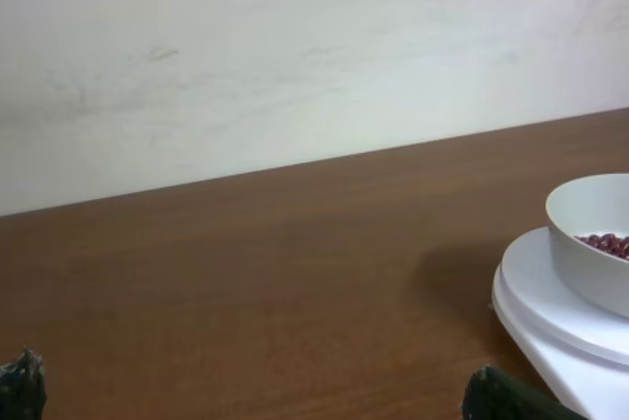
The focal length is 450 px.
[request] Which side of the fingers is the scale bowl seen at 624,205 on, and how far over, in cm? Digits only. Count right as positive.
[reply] 25.7
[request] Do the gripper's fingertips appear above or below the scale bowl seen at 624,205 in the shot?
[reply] below
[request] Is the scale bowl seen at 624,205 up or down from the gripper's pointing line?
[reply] down
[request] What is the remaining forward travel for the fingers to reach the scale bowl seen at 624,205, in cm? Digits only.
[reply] 22.1
